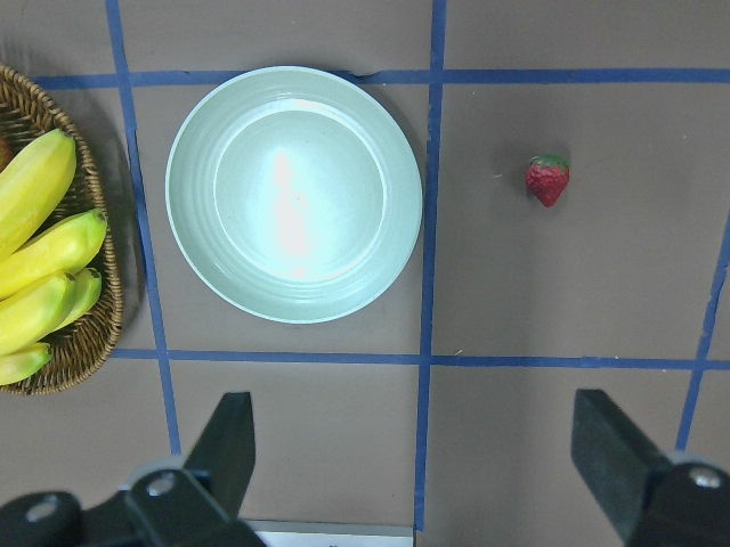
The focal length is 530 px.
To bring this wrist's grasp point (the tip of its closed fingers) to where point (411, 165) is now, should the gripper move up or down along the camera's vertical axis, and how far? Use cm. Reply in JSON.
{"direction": "up", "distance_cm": 11.8}

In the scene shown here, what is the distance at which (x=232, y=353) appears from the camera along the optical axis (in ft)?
1.58

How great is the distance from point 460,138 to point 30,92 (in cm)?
31.6

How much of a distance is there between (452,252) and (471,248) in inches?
0.63

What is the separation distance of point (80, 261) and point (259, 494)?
11.34 inches

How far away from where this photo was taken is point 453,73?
0.40m

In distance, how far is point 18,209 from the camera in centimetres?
36.7

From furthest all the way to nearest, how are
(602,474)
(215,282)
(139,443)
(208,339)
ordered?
(139,443) > (208,339) > (215,282) > (602,474)

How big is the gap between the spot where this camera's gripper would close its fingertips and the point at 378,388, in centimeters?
33.4

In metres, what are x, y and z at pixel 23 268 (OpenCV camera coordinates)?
(-0.257, -0.002, 0.390)

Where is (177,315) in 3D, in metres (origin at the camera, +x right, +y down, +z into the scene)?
(-0.173, 0.038, 0.471)

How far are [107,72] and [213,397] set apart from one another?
0.29 metres

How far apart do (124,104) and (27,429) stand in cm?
33.8

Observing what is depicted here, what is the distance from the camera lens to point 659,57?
38.5 centimetres

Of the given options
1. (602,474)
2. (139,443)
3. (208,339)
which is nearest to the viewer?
(602,474)

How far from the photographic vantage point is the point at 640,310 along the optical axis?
17.73 inches

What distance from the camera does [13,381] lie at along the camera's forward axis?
43.4cm

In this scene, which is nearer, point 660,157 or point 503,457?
point 660,157

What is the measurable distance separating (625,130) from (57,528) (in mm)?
424

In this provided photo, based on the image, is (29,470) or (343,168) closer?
(343,168)

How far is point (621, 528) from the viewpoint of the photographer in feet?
0.38

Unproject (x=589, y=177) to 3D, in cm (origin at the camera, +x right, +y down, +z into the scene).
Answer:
(16.7, -7.4, 41.5)

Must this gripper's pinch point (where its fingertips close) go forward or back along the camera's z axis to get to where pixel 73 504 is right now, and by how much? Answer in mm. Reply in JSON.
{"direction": "back", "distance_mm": 64}

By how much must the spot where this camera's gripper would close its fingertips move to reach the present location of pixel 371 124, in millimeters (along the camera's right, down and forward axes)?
(-13, -148, 236)

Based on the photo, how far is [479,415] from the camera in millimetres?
492

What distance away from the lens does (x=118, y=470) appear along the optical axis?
0.53 meters

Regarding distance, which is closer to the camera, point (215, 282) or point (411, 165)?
point (411, 165)
